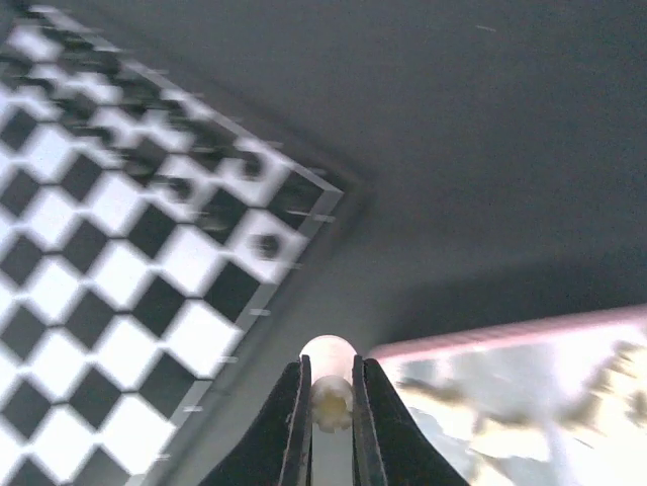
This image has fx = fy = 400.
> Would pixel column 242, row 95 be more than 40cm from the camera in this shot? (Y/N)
N
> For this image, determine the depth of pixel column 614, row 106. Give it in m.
Estimated at 0.223m.
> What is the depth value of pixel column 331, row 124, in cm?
The camera is 24.6cm from pixel column 331, row 124.
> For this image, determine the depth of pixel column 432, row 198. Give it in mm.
230mm, roughly.
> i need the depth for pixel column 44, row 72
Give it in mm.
Approximately 266mm.
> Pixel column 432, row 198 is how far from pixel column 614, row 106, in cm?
~11.5cm
